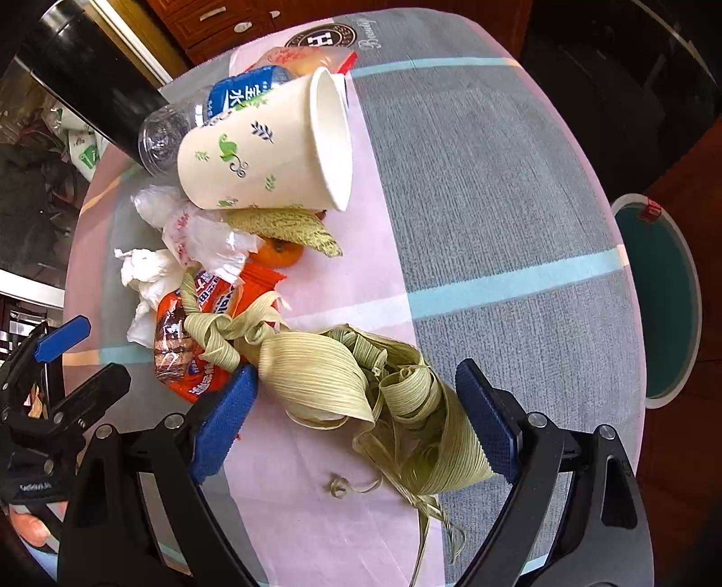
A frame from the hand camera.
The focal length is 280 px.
- Tell me the distance from the viewpoint to the spot at 384,53. Report lengths in m.
- roughly 0.193 meters
- Has the spot at 187,226 got more than 0.08 meters of space between it and the camera? Write 1 for yes and 0 for no.
- 1
- Which of the spot at 448,413 or the spot at 485,134 is the shorter distance from the camera?
- the spot at 448,413
- What's the as-the-crow-flies distance from the spot at 187,226 to the spot at 492,464 in m?
- roughly 0.165 meters
- Give the depth of the spot at 283,98 relative to the camera. Report lengths in m.
- roughly 0.091 meters
